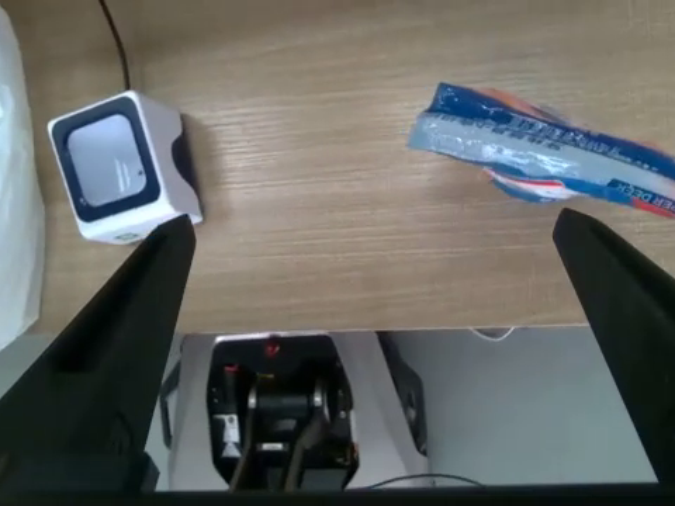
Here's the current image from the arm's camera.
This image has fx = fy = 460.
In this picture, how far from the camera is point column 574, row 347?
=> Around 108.8 cm.
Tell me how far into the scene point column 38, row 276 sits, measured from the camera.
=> The camera is 43.6 cm from point column 38, row 276.
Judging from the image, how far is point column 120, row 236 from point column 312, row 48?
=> It comes to 22.9 cm.
